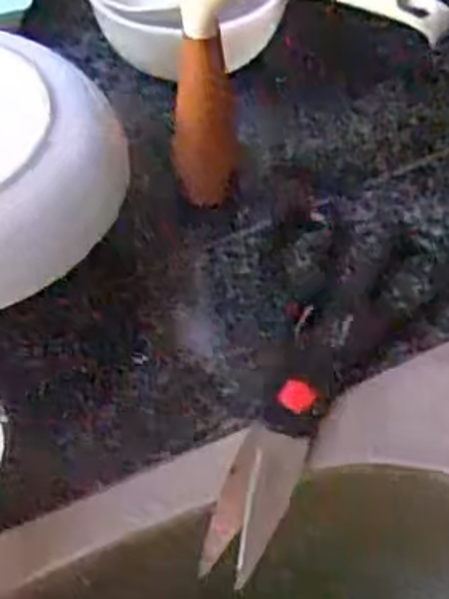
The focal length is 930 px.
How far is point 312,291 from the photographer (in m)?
0.46

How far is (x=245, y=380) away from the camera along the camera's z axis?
0.43m

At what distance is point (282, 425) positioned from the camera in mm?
395

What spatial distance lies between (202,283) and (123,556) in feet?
0.47

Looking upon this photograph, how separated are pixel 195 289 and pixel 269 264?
1.54 inches

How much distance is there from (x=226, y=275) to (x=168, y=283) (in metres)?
0.03

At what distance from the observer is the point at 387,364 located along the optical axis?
1.420 ft

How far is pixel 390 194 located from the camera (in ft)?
1.63

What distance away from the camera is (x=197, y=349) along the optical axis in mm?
441

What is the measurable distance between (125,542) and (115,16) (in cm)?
27.6

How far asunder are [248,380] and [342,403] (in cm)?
4.4

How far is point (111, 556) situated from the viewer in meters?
0.38

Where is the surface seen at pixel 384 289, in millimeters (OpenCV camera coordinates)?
(77, -4, 462)

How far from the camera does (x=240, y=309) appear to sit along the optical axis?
0.45 m

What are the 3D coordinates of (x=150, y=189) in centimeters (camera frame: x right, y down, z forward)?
(-3.7, -5.5, 47.2)

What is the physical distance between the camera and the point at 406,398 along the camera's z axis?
16.57 inches

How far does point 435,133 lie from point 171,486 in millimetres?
253

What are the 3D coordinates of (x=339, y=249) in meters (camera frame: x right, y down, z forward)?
(0.057, -0.024, 0.475)
